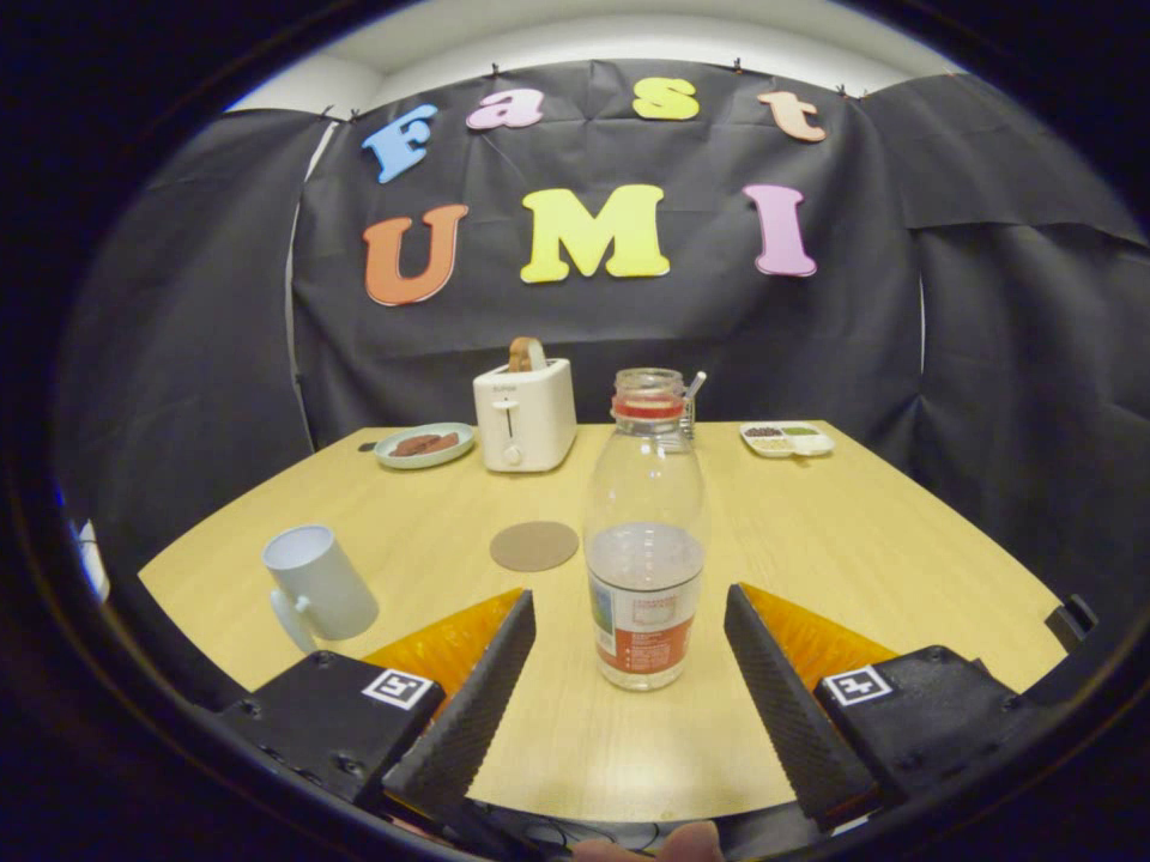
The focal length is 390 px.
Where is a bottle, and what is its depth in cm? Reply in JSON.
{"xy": [645, 507], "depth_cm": 17.6}
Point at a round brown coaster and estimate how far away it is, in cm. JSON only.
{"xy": [533, 546], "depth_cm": 41.7}
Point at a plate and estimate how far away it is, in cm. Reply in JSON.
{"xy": [416, 462], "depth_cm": 63.7}
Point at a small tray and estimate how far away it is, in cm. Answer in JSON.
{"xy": [778, 438], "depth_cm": 66.3}
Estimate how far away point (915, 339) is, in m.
0.823
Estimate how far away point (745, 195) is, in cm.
75.2
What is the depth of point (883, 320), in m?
0.816
